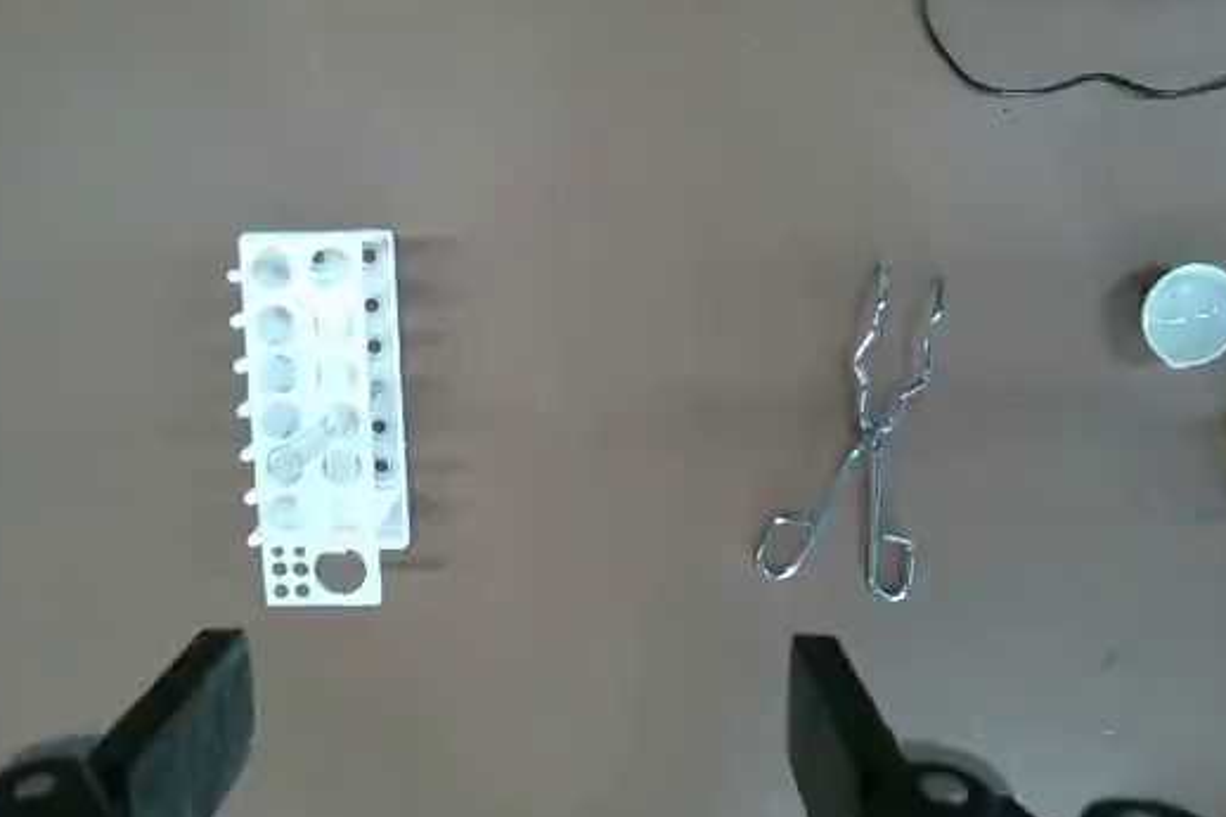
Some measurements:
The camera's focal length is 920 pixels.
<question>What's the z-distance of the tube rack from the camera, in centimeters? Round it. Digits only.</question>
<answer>54</answer>
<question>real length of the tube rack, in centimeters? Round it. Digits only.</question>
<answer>22</answer>
